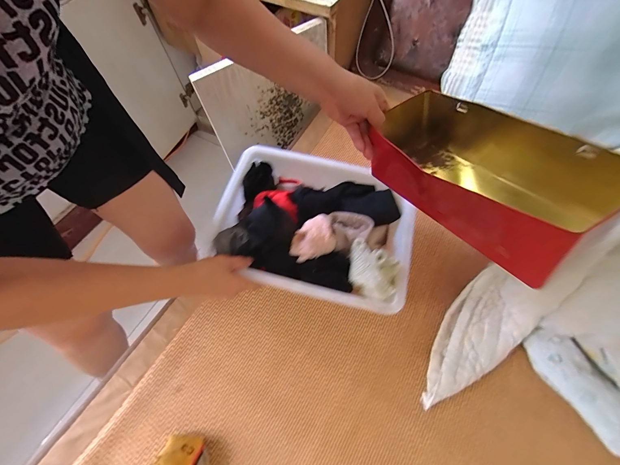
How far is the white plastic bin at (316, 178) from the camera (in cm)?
54.7
